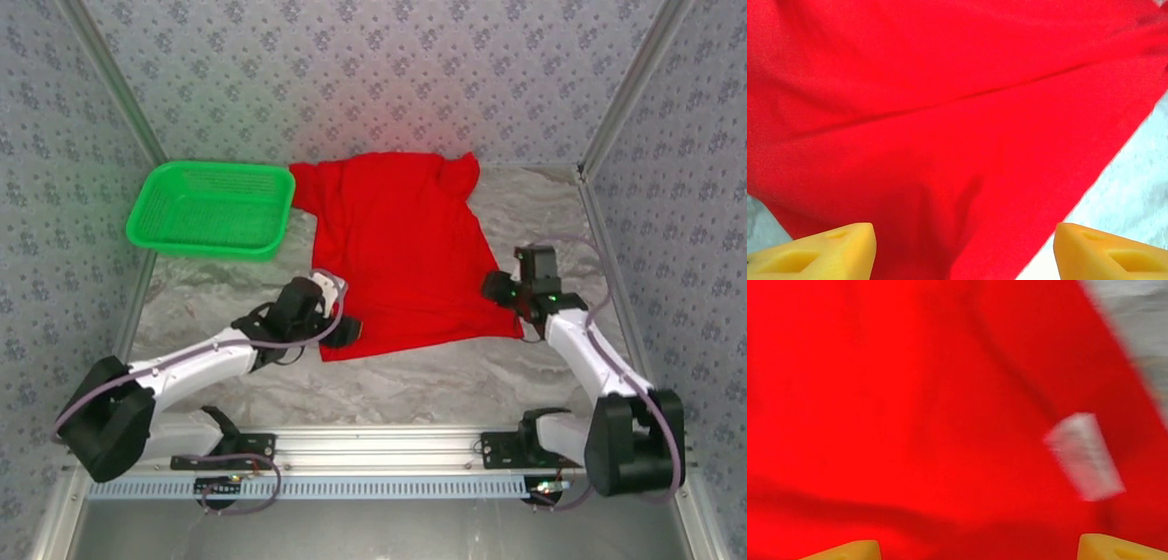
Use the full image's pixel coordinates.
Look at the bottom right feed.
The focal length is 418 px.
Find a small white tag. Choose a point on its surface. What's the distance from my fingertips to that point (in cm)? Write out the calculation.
Where the fingertips would meet: at (979, 556), depth: about 9.3 cm
Small white tag: at (1086, 455), depth: about 17.6 cm
Ahead = object depth - fingertip depth = 17.6 - 9.3 = 8.3 cm
Right of the fingertips: about 4.6 cm
Down from the fingertips: about -1.2 cm
Straight-line distance = sqrt(ahead^2 + right^2 + down^2) = sqrt(8.3^2 + 4.6^2 + (-1.2)^2) = 9.6 cm
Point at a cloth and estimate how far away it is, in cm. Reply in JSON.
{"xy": [845, 358], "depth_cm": 22.1}
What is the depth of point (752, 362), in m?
0.24
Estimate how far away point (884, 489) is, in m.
0.20
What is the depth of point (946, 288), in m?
0.21
